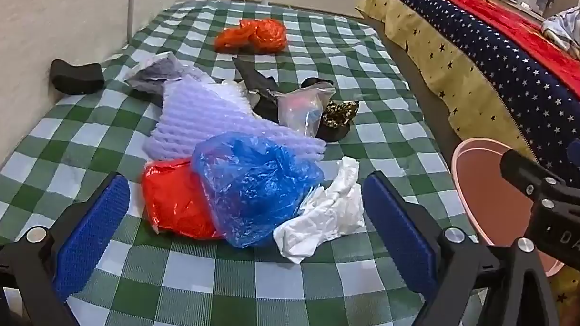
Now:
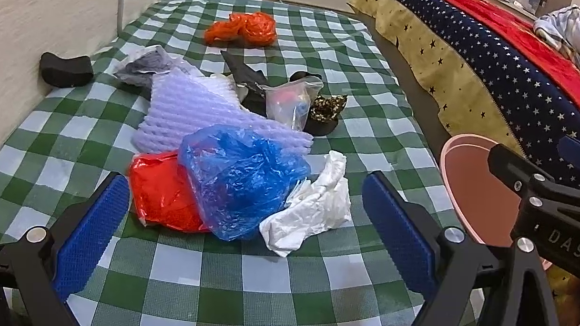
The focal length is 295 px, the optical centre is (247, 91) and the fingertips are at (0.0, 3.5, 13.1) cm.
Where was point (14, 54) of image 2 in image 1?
[22, 62]
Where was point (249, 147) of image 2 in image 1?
[263, 154]
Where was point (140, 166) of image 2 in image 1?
[152, 174]
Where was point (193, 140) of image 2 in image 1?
[206, 147]
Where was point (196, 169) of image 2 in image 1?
[209, 177]
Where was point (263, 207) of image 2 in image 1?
[277, 214]
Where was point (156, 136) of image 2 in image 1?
[168, 143]
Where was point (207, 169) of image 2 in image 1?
[220, 176]
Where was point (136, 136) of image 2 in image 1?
[148, 144]
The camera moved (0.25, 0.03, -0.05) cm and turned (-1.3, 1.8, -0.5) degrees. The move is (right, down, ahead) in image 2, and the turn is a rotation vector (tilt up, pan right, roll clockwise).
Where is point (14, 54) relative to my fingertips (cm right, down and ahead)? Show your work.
In image 1: (22, 62)
Lens distortion: too large to triangulate
Depth ≈ 22.5 cm
Right of the camera ≈ -23.3 cm
Down from the camera ≈ -3.7 cm
Offset = (right, down, depth) - fingertips = (-23.3, -3.7, 22.5) - (0.0, 3.5, 13.1) = (-23.3, -7.2, 9.4) cm
Is that point where the fingertips would close? no
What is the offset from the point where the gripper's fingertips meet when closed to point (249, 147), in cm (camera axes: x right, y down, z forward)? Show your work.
In image 1: (263, 154)
Lens distortion: small
Corrected for the turn = (263, 154) rotated by (1.3, -1.8, 0.5) degrees = (253, 147)
Disparity in x = 253 - 249 = 4 px, too small to triangulate
Depth ≈ 20.3 cm
Right of the camera = (x - centre x) × depth / focal length = (249 - 247) × 20.3 / 295 = 0.1 cm
Down from the camera = (y - centre y) × depth / focal length = (147 - 91) × 20.3 / 295 = 3.9 cm
Offset = (right, down, depth) - fingertips = (0.1, 3.9, 20.3) - (0.0, 3.5, 13.1) = (0.1, 0.4, 7.2) cm
Is that point where the fingertips would close? no
